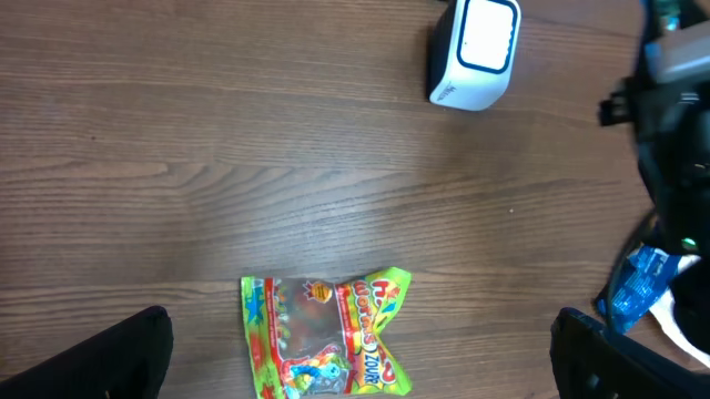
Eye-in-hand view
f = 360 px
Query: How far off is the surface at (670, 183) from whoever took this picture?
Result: 0.260 m.
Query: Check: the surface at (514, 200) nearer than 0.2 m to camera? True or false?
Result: False.
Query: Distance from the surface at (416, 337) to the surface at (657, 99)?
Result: 0.327 m.
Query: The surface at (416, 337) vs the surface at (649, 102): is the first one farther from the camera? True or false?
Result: True.
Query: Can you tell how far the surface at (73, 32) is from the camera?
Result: 0.373 m.
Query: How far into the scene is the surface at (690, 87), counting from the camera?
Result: 0.192 m.
